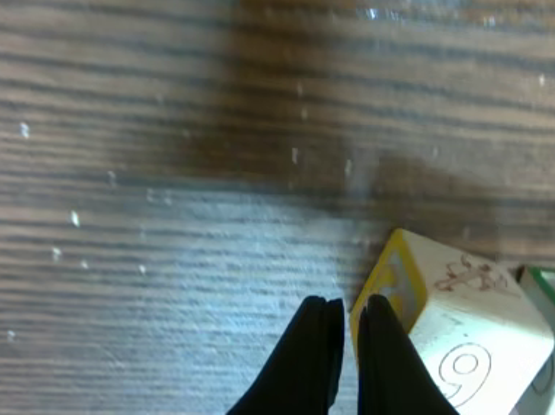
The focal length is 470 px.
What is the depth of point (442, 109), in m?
0.108
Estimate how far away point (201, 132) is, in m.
0.106
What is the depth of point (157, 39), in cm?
9.9
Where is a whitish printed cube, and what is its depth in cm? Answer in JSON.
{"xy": [475, 327], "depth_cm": 9.5}
